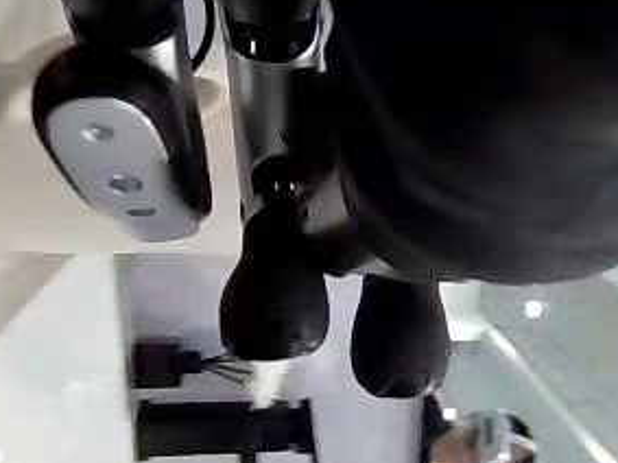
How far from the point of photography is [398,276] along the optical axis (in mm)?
97

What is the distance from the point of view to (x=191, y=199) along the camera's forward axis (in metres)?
0.12

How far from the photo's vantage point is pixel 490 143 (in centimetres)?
6.5

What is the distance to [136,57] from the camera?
95 mm

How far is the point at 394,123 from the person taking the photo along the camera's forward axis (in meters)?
0.07

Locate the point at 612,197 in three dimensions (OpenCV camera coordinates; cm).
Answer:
(3.2, -0.3, 6.8)

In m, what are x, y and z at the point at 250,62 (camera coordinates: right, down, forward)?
(-0.009, -0.027, 0.109)

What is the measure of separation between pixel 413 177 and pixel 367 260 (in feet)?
0.11

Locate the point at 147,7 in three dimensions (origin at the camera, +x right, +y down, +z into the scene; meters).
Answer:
(-0.021, -0.029, 0.090)

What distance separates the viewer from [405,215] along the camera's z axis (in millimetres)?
79

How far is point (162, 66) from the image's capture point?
98mm

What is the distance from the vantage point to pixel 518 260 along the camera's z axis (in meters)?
0.08

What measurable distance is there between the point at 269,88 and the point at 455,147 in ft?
0.17

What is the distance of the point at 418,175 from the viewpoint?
7.2 cm
